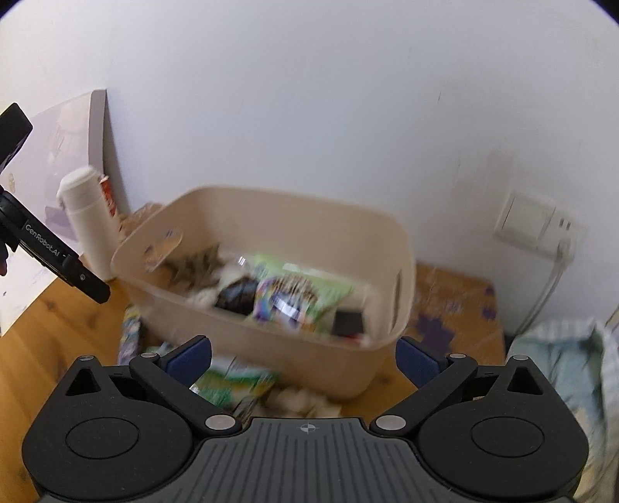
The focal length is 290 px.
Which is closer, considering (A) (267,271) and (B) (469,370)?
(B) (469,370)

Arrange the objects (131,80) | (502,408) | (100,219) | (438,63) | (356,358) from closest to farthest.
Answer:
(502,408)
(356,358)
(438,63)
(100,219)
(131,80)

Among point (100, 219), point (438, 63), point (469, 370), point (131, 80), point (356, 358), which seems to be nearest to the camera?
point (469, 370)

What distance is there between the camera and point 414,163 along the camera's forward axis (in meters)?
0.364

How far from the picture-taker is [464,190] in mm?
362

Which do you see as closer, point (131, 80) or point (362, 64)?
point (362, 64)

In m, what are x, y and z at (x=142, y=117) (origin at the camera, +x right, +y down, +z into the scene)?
(-0.343, -0.300, 0.430)

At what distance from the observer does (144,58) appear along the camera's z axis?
34.8 cm

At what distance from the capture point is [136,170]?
0.512 metres

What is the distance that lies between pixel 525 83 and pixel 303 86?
1.016ft

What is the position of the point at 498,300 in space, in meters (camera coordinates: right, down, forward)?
(0.330, 0.056, 0.444)

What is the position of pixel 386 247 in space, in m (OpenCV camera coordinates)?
(0.082, -0.027, 0.334)

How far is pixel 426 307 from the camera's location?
1.229 ft

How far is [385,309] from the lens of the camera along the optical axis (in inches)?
12.76

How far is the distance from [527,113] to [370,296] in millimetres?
338

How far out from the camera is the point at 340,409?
0.843 feet

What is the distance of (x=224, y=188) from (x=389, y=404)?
32.7 cm

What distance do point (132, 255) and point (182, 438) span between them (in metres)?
0.284

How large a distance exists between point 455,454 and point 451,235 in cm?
41.8

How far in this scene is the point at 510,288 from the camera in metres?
0.422

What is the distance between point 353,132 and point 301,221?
14.7cm

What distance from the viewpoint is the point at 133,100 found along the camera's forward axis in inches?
16.10

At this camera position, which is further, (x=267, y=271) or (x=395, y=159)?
(x=395, y=159)
